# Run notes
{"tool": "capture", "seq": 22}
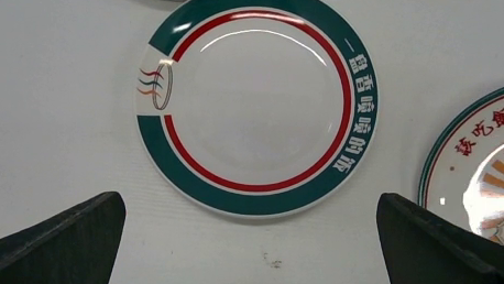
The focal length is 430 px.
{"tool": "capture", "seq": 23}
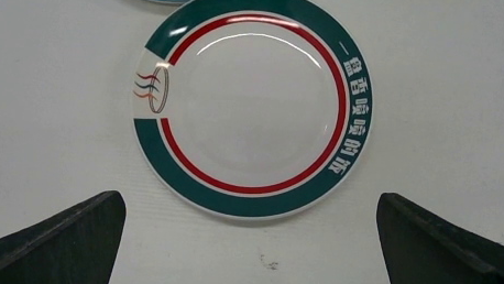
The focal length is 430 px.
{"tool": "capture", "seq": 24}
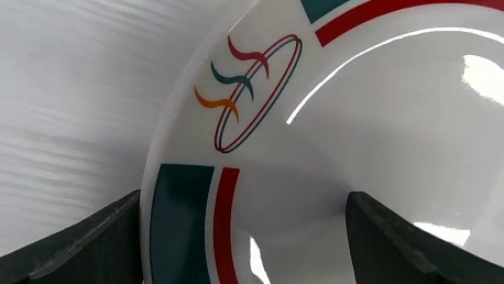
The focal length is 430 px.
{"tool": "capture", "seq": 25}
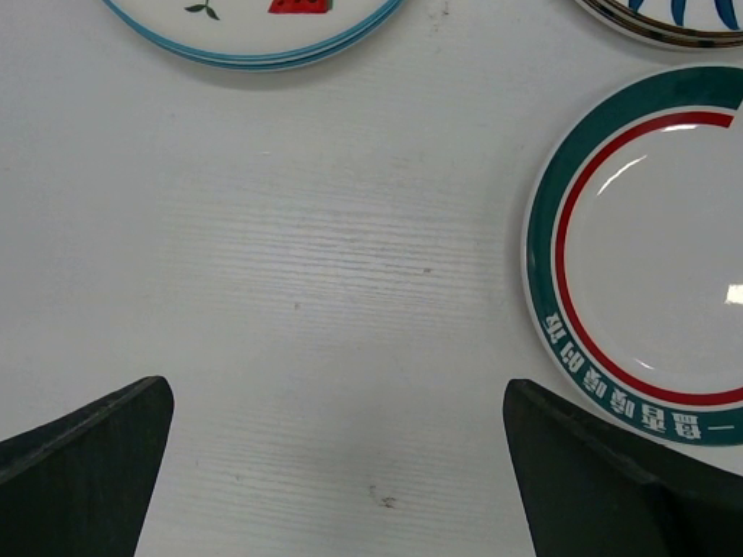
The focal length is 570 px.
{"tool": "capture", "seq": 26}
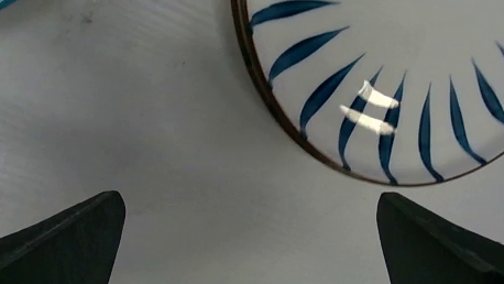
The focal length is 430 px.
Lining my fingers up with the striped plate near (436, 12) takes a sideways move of 9 centimeters to the right.
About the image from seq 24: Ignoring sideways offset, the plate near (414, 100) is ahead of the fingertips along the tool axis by 2 centimeters.
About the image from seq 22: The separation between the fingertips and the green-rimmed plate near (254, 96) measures 23 centimeters.
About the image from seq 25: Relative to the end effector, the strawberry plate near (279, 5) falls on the left.
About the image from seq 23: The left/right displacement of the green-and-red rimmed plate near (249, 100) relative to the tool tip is 1 centimeter to the left.
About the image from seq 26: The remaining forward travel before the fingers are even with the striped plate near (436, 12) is 10 centimeters.
